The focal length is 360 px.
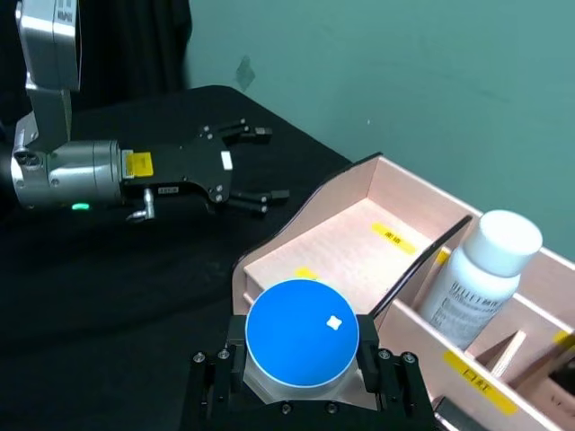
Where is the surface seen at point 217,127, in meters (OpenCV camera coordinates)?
(-0.067, -0.089, 0.352)

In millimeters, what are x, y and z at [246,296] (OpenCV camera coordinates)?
(-36, 76, 331)

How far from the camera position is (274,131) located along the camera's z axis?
67.5 centimetres

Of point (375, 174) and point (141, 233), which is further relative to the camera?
point (141, 233)

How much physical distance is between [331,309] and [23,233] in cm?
43.2

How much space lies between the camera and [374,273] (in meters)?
0.316

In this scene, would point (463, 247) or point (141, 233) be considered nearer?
point (463, 247)

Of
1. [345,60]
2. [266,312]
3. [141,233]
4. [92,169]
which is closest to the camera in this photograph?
[266,312]

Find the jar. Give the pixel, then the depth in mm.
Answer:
(303, 335), 147 mm

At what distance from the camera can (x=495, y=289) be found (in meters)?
0.216

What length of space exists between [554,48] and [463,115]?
0.112 m

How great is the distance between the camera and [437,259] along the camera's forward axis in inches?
11.52

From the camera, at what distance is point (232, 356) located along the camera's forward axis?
140 millimetres

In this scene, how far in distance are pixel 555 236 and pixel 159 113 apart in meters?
0.667

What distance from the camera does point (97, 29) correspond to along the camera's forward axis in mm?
789

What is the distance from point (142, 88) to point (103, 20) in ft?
0.533

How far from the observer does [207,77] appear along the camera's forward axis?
2.931ft

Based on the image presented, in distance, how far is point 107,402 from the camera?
0.293 meters
